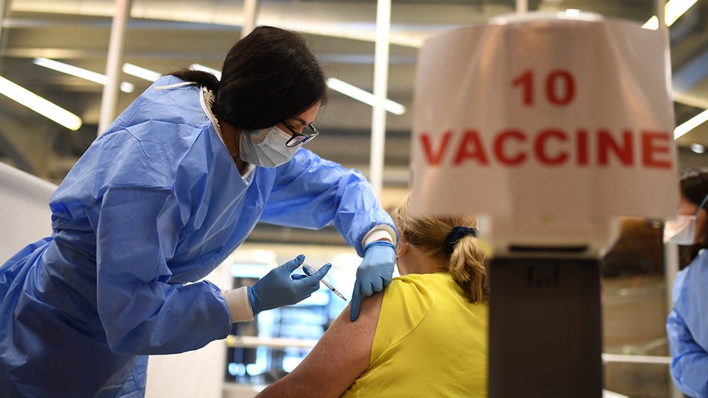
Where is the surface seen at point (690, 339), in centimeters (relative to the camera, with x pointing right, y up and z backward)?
(146, -61, -258)

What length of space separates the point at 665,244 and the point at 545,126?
3995 millimetres

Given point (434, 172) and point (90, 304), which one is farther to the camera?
point (90, 304)

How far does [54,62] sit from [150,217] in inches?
162

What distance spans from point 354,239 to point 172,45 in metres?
3.71

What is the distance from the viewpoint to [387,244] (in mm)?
1561

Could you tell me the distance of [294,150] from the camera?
1.53m

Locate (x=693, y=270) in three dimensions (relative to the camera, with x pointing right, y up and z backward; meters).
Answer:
(1.47, -0.31, -2.56)

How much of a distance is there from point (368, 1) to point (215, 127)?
11.7 feet

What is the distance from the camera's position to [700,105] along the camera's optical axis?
4074 millimetres

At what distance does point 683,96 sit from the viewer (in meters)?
4.14

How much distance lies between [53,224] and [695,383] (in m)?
2.44

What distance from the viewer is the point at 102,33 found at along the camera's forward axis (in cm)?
477

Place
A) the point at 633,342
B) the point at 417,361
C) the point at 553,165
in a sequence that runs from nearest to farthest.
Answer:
the point at 553,165, the point at 417,361, the point at 633,342

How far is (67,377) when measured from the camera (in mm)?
1316

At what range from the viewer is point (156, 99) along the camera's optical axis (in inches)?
54.6

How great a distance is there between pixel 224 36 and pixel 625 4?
3032mm

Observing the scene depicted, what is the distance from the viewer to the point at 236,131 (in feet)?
4.82

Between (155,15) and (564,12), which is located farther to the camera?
(155,15)

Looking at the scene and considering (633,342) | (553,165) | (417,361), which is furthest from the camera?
(633,342)

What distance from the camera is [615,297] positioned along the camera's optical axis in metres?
4.36

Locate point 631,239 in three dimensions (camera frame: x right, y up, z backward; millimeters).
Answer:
(2001, -293, -4270)

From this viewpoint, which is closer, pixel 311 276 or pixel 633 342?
pixel 311 276
